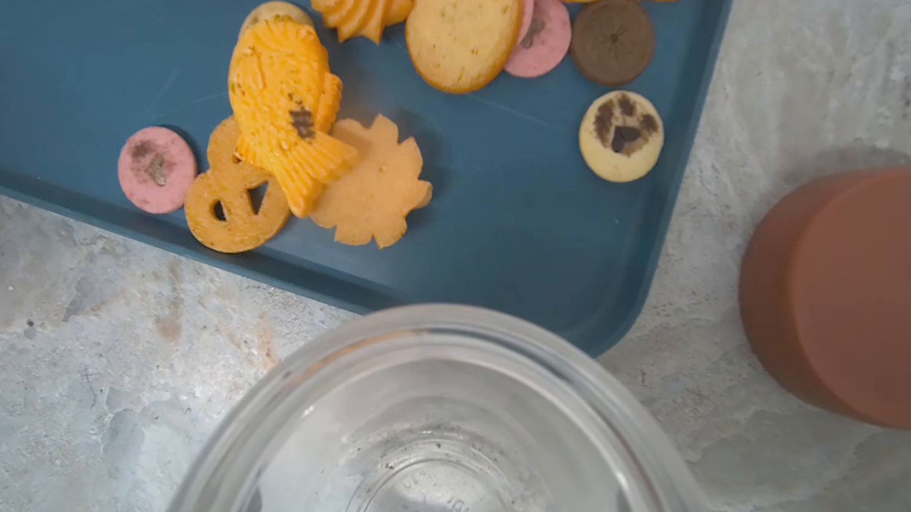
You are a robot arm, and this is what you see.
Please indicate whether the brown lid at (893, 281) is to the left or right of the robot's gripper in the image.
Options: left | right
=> right
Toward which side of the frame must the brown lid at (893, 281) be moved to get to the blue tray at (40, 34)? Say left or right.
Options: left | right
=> left
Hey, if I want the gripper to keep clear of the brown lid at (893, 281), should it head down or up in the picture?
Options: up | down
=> down
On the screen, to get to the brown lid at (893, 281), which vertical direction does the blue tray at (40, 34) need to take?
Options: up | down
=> down
